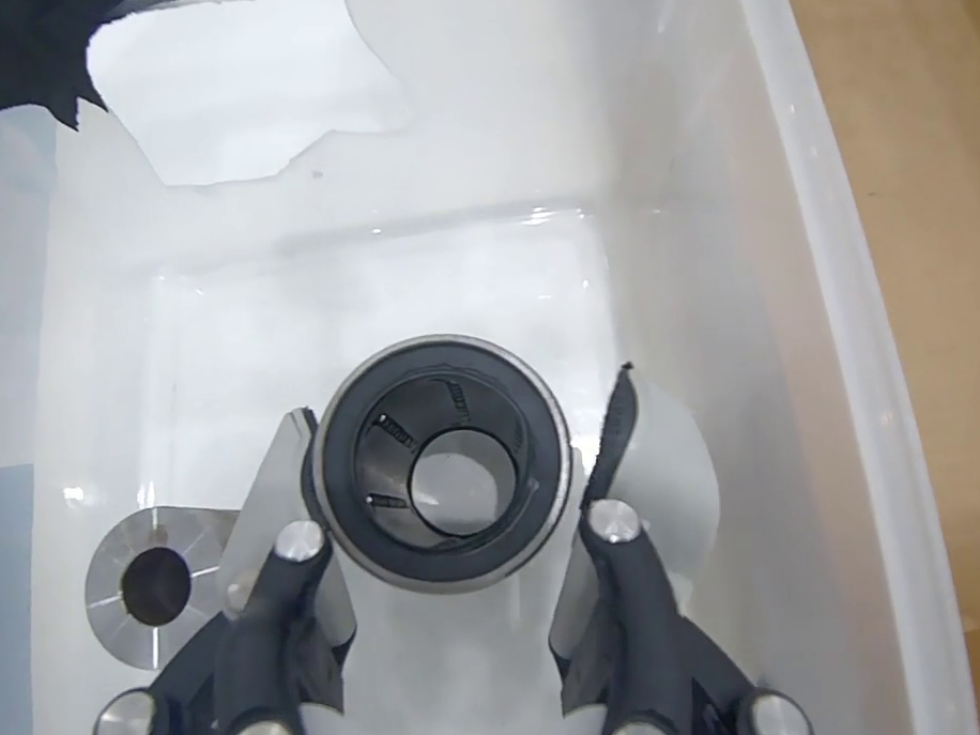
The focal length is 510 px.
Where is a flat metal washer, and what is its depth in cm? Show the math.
Pixel: (155, 586)
Edges: (140, 667), (167, 506)
Size in pixels = √((167 - 140)² + (667 - 506)²) = 163 px
Actual size ≈ 3.9 cm
Distance = focal length · actual size / size in pixels = 510 · 3.9 / 163 = 12.2 cm
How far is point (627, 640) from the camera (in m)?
0.07
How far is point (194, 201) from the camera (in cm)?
16.7
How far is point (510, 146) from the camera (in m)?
0.16
